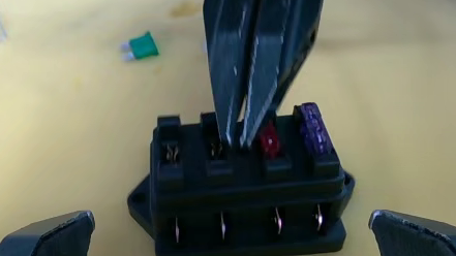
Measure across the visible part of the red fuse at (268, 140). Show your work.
True size ≈ 1.0 cm
Endpoints: (264, 127), (274, 157)
Size in pixels = sqrt((274 - 264)^2 + (157 - 127)^2) = 32 px
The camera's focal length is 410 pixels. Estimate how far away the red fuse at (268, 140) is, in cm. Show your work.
Depth = focal length * true size / size in pixels = 410 * 1.0 / 32 = 12.8 cm
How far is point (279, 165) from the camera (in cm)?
12.1
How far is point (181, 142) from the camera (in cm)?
13.5
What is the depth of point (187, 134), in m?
0.14
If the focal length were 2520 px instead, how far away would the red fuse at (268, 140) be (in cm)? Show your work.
Depth = focal length * true size / size in pixels = 2520 * 1.0 / 32 = 78.8 cm
